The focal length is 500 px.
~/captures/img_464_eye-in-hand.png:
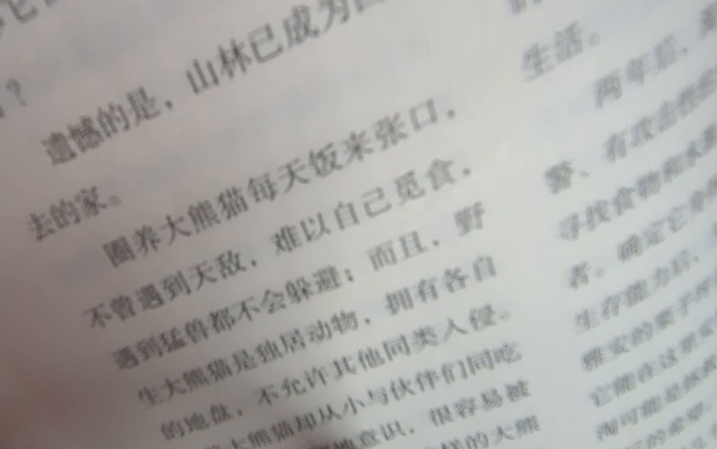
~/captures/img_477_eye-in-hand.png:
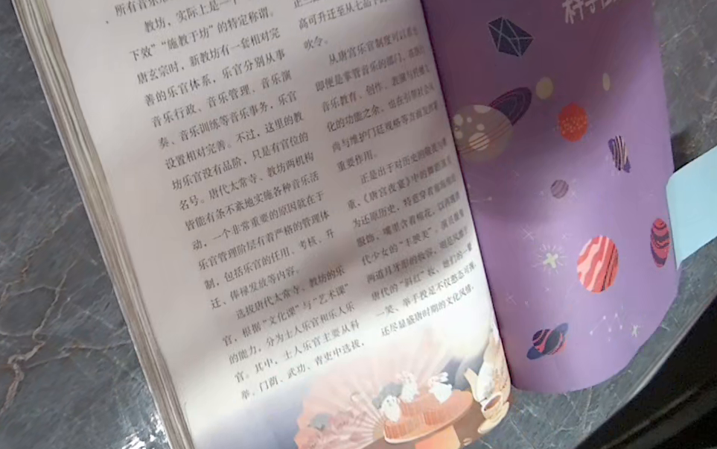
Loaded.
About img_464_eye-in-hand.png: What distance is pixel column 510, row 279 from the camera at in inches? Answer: 3.4 inches
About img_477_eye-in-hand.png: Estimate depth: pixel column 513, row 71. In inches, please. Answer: 9.9 inches
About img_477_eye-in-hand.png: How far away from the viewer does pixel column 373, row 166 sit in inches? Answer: 9.6 inches
